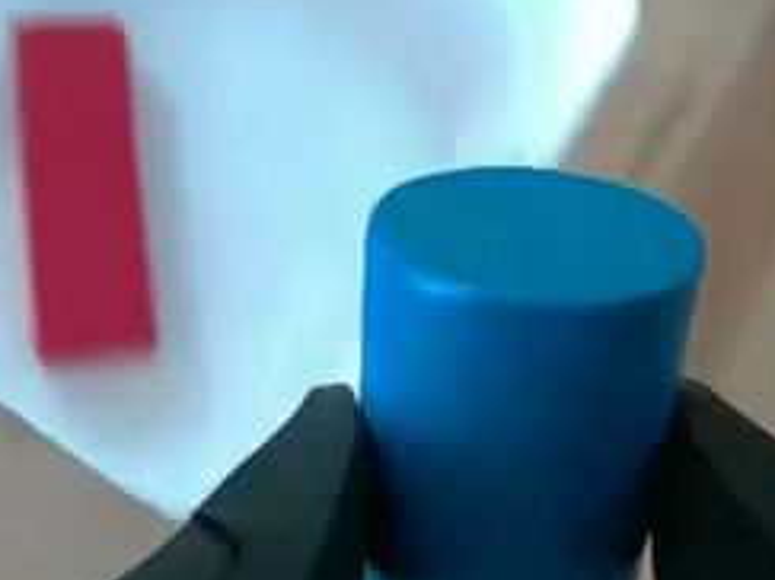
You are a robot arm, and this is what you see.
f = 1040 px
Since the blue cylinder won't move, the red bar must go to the right in the image to meet it.
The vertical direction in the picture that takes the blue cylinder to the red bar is up.
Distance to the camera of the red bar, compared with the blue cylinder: farther.
